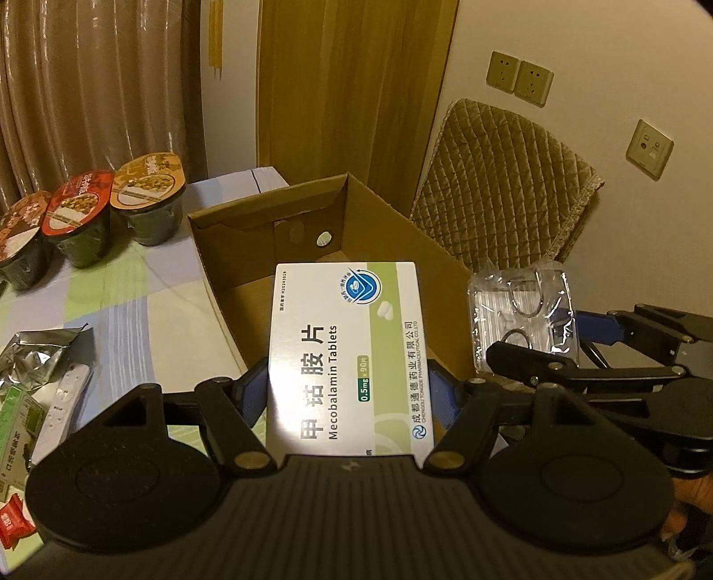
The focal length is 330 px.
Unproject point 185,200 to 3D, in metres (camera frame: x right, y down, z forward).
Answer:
(-0.309, -0.159, 0.552)

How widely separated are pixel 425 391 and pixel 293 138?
66.0cm

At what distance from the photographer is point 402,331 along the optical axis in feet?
0.470

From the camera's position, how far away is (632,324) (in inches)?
5.68

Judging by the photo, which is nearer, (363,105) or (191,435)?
(191,435)

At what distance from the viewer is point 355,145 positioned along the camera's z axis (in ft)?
2.484

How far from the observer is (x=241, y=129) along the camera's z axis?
0.697m

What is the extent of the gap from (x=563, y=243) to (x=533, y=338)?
0.508m

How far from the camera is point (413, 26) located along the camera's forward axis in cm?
59.0

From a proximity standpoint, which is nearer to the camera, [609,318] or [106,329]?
[609,318]

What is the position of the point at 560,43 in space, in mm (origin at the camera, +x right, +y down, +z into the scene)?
(425, -494, 439)

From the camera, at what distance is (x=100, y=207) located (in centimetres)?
38.0

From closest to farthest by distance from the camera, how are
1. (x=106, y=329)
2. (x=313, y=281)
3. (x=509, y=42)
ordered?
(x=313, y=281) → (x=106, y=329) → (x=509, y=42)

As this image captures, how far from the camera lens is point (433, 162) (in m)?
0.795

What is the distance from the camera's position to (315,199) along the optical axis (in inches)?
15.75

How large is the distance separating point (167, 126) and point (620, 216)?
1.544 m

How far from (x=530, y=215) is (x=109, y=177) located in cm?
81.1

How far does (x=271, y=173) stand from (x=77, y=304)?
452 mm

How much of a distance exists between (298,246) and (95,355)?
30.8 cm

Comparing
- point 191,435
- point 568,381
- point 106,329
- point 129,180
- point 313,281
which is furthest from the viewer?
point 129,180

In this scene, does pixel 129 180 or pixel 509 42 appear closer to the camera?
pixel 129 180

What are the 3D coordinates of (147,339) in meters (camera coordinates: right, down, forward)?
(-0.250, 0.065, 0.349)

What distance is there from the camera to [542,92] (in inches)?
21.06
